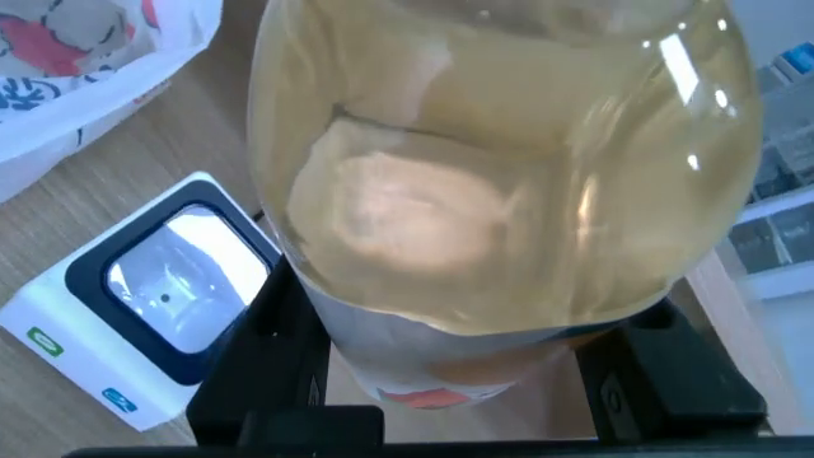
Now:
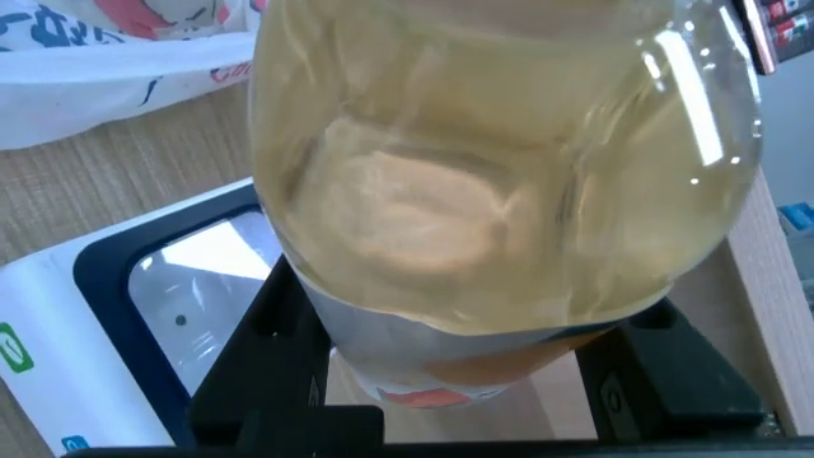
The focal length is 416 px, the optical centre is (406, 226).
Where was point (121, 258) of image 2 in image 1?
[100, 266]
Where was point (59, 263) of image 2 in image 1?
[53, 281]
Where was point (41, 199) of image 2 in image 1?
[30, 232]
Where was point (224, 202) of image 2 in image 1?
[170, 203]
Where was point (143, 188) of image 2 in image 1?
[107, 204]
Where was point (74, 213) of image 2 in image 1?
[58, 236]
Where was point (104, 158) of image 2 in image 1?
[68, 188]
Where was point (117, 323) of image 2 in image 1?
[111, 312]
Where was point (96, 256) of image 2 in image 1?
[80, 269]
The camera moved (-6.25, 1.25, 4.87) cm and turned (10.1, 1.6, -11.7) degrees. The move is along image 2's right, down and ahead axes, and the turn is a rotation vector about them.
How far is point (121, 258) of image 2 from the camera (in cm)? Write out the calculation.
Match in image 1: (100, 266)
Lens distortion: small
With the camera's turn undone = (100, 266) rotated by (-10.1, -1.6, 11.7) degrees = (66, 275)
Parallax in x = 66 - 121 = -55 px
Pixels from centre = 66 - 406 = -340 px
Depth = (focal length * move right - pixels from centre * move ahead) / parallax = (416 * (-6.25) - (-340) * 4.87) / (-55) = (-2600 - (-1655.8)) / (-55) = -944.2 / (-55) = 17.2 cm
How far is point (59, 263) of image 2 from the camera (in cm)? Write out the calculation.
Match in image 1: (53, 281)
Lens distortion: small
With the camera's turn undone = (53, 281) rotated by (-10.1, -1.6, 11.7) degrees = (12, 281)
Parallax in x = 12 - 59 = -47 px
Pixels from centre = 12 - 406 = -394 px
Depth = (focal length * move right - pixels from centre * move ahead) / parallax = (416 * (-6.25) - (-394) * 4.87) / (-47) = (-2600 - (-1918.78)) / (-47) = -681.22 / (-47) = 14.5 cm
